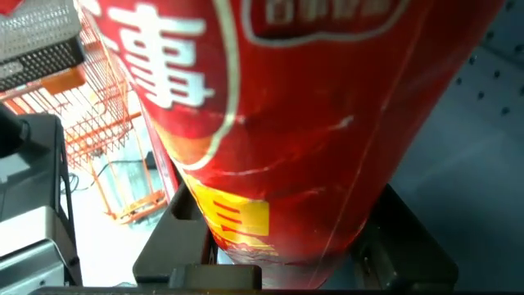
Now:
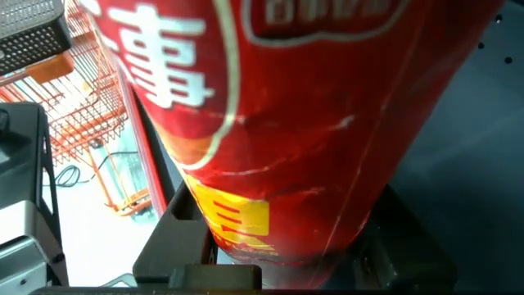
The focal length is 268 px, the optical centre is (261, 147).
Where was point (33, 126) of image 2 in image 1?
[52, 136]
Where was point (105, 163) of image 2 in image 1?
[104, 171]
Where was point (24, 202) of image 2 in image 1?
[44, 208]
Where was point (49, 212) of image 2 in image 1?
[66, 218]
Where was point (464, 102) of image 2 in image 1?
[446, 127]
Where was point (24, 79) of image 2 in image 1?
[38, 91]
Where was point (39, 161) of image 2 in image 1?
[57, 170]
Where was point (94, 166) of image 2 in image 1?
[94, 174]
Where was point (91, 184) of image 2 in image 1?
[90, 192]
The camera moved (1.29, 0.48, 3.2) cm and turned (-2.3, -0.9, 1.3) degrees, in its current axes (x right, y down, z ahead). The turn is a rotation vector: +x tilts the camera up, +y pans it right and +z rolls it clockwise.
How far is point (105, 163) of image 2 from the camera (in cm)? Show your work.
In image 1: (104, 171)
Lens distortion: small
Without the rotation = (104, 171) rotated by (2.3, 0.9, -1.3) degrees = (111, 163)
Disparity in x = 111 - 105 = 6 px, too small to triangulate
Estimated depth ≈ 135.6 cm
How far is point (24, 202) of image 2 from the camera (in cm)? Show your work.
In image 1: (44, 208)
Lens distortion: small
Without the rotation = (44, 208) rotated by (2.3, 0.9, -1.3) degrees = (54, 201)
Disparity in x = 54 - 24 = 30 px
Pixels from centre = 54 - 261 = -207 px
Depth = (focal length * move right - pixels from centre * move ahead) / disparity = (268 * 1.29 - (-207) * 3.2) / 30 = (345.72 - (-662.4)) / 30 = 1008.12 / 30 = 33.6 cm
